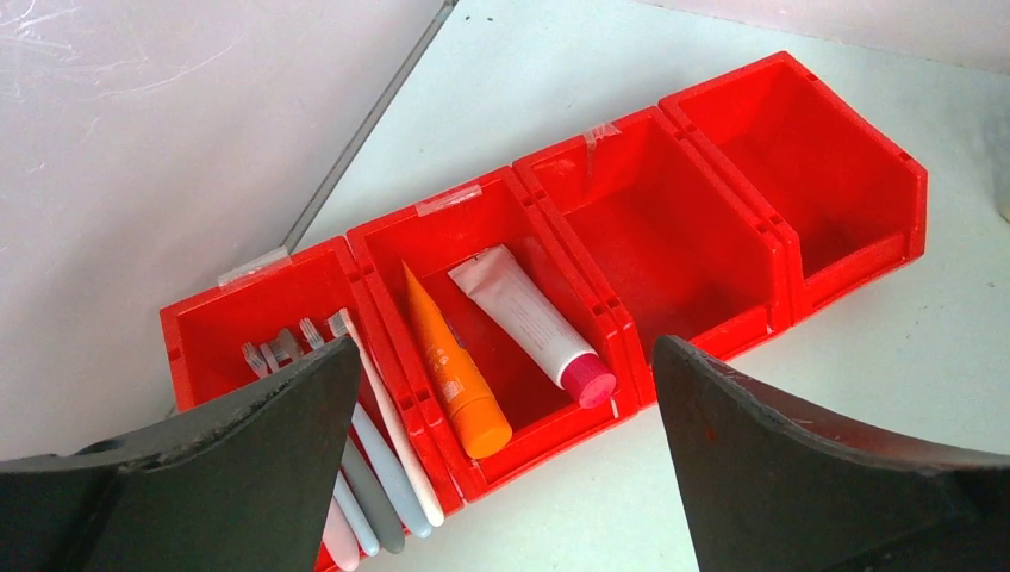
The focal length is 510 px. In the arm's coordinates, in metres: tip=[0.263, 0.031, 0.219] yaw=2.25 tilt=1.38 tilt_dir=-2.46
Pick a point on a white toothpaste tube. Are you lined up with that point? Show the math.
White toothpaste tube: at (525, 319)
Spot straight below the gripper: (517, 463)
Error right in the picture ≈ 0.006 m
Error up in the picture ≈ 0.086 m
Picture right, in the arm's axes = (cos(yaw), sin(yaw)) = (cos(2.25), sin(2.25)) = (-0.628, 0.778)
Picture up, in the arm's axes = (-sin(yaw), cos(yaw)) = (-0.778, -0.628)
Move = error right × picture right + error up × picture up = 0.006 × (-0.628, 0.778) + 0.086 × (-0.778, -0.628) = (-0.071, -0.049) m
New position = tip + move = (0.263, 0.031) + (-0.071, -0.049) = (0.192, -0.018) m
Distance to move = √((-0.071)² + (-0.049)²) = 0.086 m
Lined up (within 0.02 m)? 0.086 ≥ 0.02, so no
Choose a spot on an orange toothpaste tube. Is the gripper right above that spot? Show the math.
Orange toothpaste tube: at (453, 375)
Spot straight below the gripper: (517, 463)
Error right in the picture ≈ -0.037 m
Error up in the picture ≈ 0.044 m
Picture right, in the arm's axes = (cos(yaw), sin(yaw)) = (cos(2.25), sin(2.25)) = (-0.628, 0.778)
Picture up, in the arm's axes = (-sin(yaw), cos(yaw)) = (-0.778, -0.628)
Move = error right × picture right + error up × picture up = -0.037 × (-0.628, 0.778) + 0.044 × (-0.778, -0.628) = (-0.011, -0.056) m
New position = tip + move = (0.263, 0.031) + (-0.011, -0.056) = (0.252, -0.025) m
Distance to move = √((-0.011)² + (-0.056)²) = 0.057 m
Lined up (within 0.02 m)? 0.057 ≥ 0.02, so no
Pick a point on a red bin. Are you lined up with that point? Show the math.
Red bin: at (728, 203)
Spot straight below the gripper: (517, 463)
Error right in the picture ≈ 0.141 m
Error up in the picture ≈ 0.154 m
Picture right, in the arm's axes = (cos(yaw), sin(yaw)) = (cos(2.25), sin(2.25)) = (-0.628, 0.778)
Picture up, in the arm's axes = (-sin(yaw), cos(yaw)) = (-0.778, -0.628)
Move = error right × picture right + error up × picture up = 0.141 × (-0.628, 0.778) + 0.154 × (-0.778, -0.628) = (-0.208, 0.013) m
New position = tip + move = (0.263, 0.031) + (-0.208, 0.013) = (0.055, 0.044) m
Distance to move = √((-0.208)² + 0.013²) = 0.208 m
Lined up (within 0.02 m)? 0.208 ≥ 0.02, so no
